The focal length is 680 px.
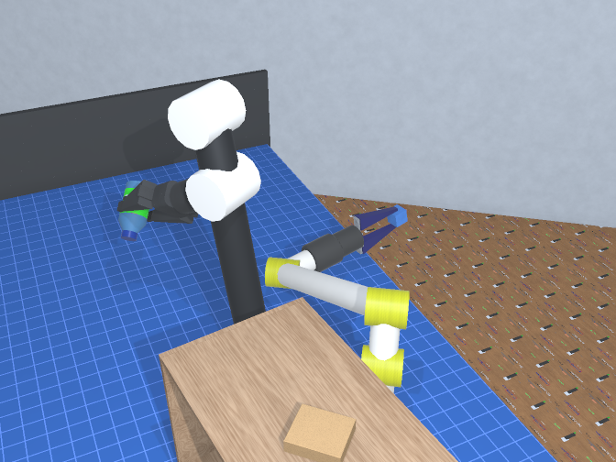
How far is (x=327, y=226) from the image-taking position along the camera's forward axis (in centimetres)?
186.9

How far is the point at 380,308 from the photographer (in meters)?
1.113

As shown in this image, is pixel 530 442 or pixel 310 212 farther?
pixel 310 212

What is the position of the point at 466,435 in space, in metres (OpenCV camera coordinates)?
(0.299, 0.388, 1.283)

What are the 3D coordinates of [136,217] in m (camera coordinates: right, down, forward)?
(-0.330, -0.026, 1.309)

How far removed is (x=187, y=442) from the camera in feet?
3.926

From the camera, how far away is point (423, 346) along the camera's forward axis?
1483 mm

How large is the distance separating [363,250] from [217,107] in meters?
0.651

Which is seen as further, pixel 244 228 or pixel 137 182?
pixel 137 182

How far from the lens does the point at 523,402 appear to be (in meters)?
2.454

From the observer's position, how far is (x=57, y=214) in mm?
1924

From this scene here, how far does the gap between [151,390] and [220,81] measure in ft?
2.152

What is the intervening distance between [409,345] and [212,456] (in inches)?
19.48

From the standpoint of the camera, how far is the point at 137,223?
131.3cm

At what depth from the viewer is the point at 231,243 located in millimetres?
1176

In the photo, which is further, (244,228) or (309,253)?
(309,253)

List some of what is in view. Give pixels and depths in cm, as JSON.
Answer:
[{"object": "cube", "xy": [398, 216], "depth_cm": 160.9}, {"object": "box", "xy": [319, 434], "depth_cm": 91.4}]

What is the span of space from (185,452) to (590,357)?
194.9 centimetres
